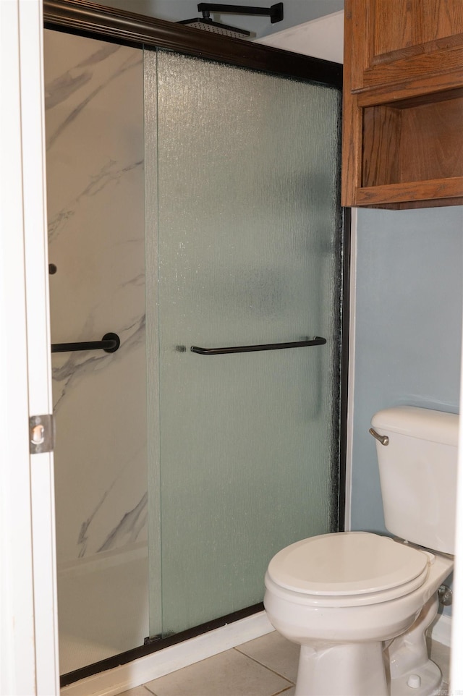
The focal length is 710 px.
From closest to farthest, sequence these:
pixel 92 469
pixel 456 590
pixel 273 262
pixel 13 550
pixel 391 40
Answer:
pixel 456 590
pixel 13 550
pixel 391 40
pixel 273 262
pixel 92 469

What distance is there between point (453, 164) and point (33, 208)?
4.36 feet

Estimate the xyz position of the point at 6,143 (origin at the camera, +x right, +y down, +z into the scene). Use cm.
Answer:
(-35, -32, 110)

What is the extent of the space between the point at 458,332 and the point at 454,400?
0.21 metres

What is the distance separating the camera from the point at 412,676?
2029 millimetres

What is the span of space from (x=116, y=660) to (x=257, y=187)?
1474mm

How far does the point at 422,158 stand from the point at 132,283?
3.87 ft

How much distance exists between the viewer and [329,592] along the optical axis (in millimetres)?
1754

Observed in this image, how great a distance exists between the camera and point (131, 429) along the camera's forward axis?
278cm

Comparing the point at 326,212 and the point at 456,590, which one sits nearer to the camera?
the point at 456,590

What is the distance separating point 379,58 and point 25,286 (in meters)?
1.24

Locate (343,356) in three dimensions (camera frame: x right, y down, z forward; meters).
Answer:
(0.39, 0.03, 2.47)

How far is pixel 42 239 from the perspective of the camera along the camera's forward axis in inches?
45.6

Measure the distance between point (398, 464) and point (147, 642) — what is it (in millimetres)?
920

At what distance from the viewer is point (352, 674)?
1.84 m

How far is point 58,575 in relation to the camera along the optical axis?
2.44 m

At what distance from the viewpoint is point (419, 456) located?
6.75 feet

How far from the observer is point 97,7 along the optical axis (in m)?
1.79

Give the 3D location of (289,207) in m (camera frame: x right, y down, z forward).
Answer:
(0.19, -0.46, 2.29)

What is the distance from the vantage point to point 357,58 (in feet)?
6.35

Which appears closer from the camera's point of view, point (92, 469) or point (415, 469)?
point (415, 469)

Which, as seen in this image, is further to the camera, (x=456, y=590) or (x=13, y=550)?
(x=13, y=550)

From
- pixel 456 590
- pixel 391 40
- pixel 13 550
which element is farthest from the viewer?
pixel 391 40
